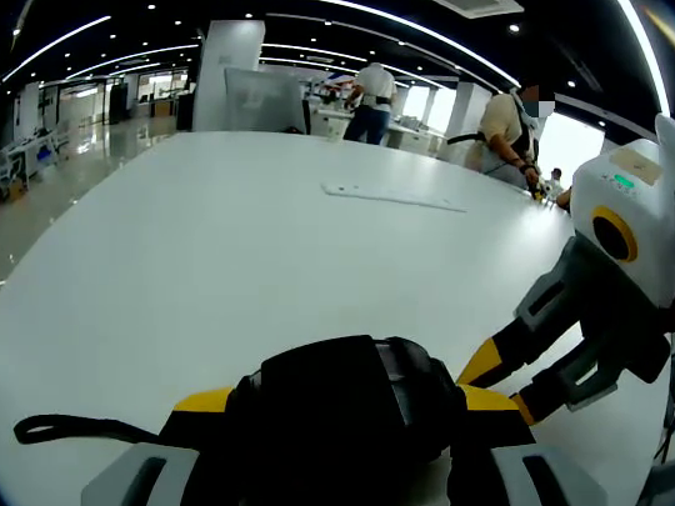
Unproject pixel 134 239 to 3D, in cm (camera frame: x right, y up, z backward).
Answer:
(-23.3, 2.0, -23.6)

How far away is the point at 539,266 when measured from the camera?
37.5 cm

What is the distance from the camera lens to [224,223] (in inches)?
11.65

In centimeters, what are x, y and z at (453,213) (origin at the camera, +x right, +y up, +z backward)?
(22.8, 8.2, -48.6)

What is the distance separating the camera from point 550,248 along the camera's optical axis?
0.487 metres

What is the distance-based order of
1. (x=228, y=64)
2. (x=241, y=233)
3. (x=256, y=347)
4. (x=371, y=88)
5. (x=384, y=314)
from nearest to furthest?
(x=256, y=347) → (x=384, y=314) → (x=241, y=233) → (x=371, y=88) → (x=228, y=64)

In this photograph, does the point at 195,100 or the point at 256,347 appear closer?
the point at 256,347

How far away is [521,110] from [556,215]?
25.95 inches

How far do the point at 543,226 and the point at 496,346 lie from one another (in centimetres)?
77.0

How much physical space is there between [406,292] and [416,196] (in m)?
0.323

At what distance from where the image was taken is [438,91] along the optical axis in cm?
509.9

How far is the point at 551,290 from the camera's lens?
0.382ft

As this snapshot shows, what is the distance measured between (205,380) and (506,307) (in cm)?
30.3

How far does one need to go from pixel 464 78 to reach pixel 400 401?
6.767m

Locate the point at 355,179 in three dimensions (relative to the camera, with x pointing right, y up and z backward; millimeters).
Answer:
(36, 153, -530)

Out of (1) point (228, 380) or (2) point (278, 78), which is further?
(2) point (278, 78)

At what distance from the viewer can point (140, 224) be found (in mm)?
263

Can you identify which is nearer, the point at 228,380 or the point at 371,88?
the point at 228,380

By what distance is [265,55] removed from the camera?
16.168ft

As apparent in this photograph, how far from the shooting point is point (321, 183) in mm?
468

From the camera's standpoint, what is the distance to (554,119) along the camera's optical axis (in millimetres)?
3580

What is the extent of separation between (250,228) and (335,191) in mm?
191

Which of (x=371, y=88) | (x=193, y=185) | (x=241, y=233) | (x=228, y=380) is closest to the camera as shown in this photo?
(x=228, y=380)
